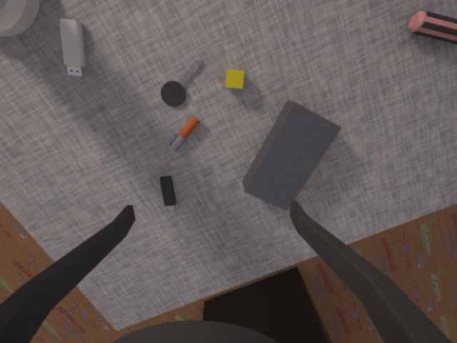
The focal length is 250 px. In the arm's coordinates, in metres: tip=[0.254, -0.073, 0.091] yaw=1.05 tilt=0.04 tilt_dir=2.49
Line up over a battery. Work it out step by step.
Battery: at (185, 133)
Going straight down, the gripper lands at: (216, 151)
Gap right in the picture ≈ -0.034 m
Gap up in the picture ≈ 0.025 m
Picture right, in the arm's axes = (cos(yaw), sin(yaw)) = (cos(1.05), sin(1.05)) = (0.498, 0.867)
Picture up, in the arm's axes = (-sin(yaw), cos(yaw)) = (-0.867, 0.498)
Move = gap right × picture right + gap up × picture up = -0.034 × (0.498, 0.867) + 0.025 × (-0.867, 0.498) = (-0.039, -0.017) m
Target = tip + move = (0.254, -0.073) + (-0.039, -0.017) = (0.215, -0.090) m
Distance to move = √((-0.039)² + (-0.017)²) = 0.043 m
Lined up before the move (within 0.02 m)? 0.043 ≥ 0.02, so no
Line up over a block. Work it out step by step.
Block: at (289, 155)
Going straight down, the gripper lands at: (216, 151)
Gap right in the picture ≈ 0.077 m
Gap up in the picture ≈ 0.003 m
Picture right, in the arm's axes = (cos(yaw), sin(yaw)) = (cos(1.05), sin(1.05)) = (0.498, 0.867)
Picture up, in the arm's axes = (-sin(yaw), cos(yaw)) = (-0.867, 0.498)
Move = gap right × picture right + gap up × picture up = 0.077 × (0.498, 0.867) + 0.003 × (-0.867, 0.498) = (0.036, 0.068) m
Target = tip + move = (0.254, -0.073) + (0.036, 0.068) = (0.290, -0.005) m
Distance to move = √(0.036² + 0.068²) = 0.077 m
Lined up before the move (within 0.02 m)? 0.077 ≥ 0.02, so no
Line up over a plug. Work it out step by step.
Plug: at (168, 191)
Going straight down, the gripper lands at: (216, 151)
Gap right in the picture ≈ -0.060 m
Gap up in the picture ≈ -0.047 m
Picture right, in the arm's axes = (cos(yaw), sin(yaw)) = (cos(1.05), sin(1.05)) = (0.498, 0.867)
Picture up, in the arm's axes = (-sin(yaw), cos(yaw)) = (-0.867, 0.498)
Move = gap right × picture right + gap up × picture up = -0.060 × (0.498, 0.867) + (-0.047) × (-0.867, 0.498) = (0.011, -0.075) m
Target = tip + move = (0.254, -0.073) + (0.011, -0.075) = (0.265, -0.148) m
Distance to move = √(0.011² + (-0.075)²) = 0.076 m
Lined up before the move (within 0.02 m)? 0.076 ≥ 0.02, so no
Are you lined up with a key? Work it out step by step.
Key: at (178, 88)
Going straight down, the gripper lands at: (216, 151)
Gap right in the picture ≈ -0.039 m
Gap up in the picture ≈ 0.071 m
Picture right, in the arm's axes = (cos(yaw), sin(yaw)) = (cos(1.05), sin(1.05)) = (0.498, 0.867)
Picture up, in the arm's axes = (-sin(yaw), cos(yaw)) = (-0.867, 0.498)
Move = gap right × picture right + gap up × picture up = -0.039 × (0.498, 0.867) + 0.071 × (-0.867, 0.498) = (-0.081, 0.002) m
Target = tip + move = (0.254, -0.073) + (-0.081, 0.002) = (0.173, -0.071) m
Distance to move = √((-0.081)² + 0.002²) = 0.081 m
Lined up (within 0.02 m)? 0.081 ≥ 0.02, so no
